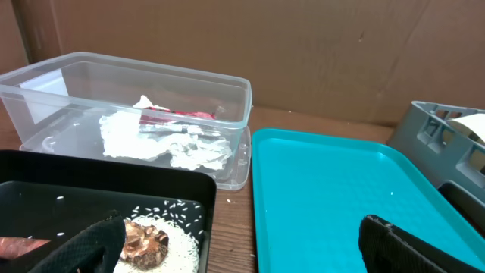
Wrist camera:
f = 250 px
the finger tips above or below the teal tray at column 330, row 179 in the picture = below
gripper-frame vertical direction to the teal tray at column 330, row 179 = down
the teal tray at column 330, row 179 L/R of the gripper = right
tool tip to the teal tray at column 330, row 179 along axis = 26.0 cm
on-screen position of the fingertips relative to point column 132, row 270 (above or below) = above
